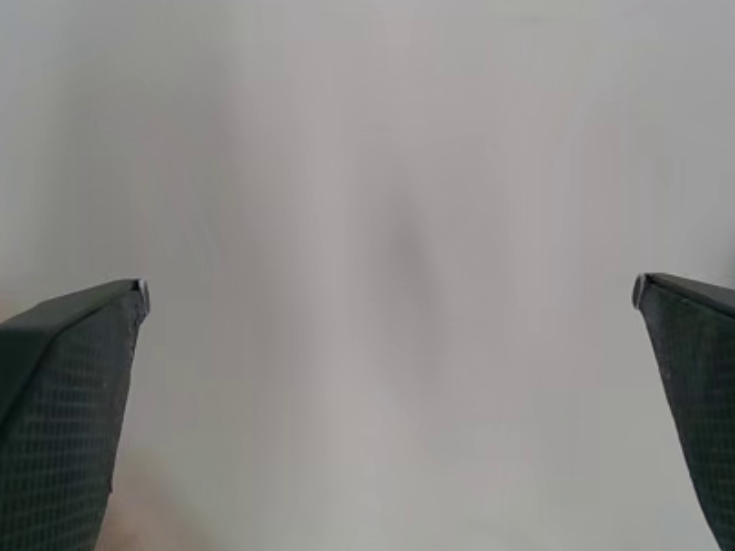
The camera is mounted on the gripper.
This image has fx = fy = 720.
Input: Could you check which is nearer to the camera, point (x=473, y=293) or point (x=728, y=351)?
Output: point (x=728, y=351)
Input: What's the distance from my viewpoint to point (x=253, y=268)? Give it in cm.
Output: 19.4
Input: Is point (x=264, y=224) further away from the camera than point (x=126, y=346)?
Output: yes
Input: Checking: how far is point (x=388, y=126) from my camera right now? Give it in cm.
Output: 22.1
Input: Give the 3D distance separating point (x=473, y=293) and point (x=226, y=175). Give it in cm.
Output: 7.9
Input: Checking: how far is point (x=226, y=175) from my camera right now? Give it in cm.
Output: 20.8
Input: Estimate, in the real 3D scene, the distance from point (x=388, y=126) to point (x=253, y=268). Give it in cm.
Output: 6.4
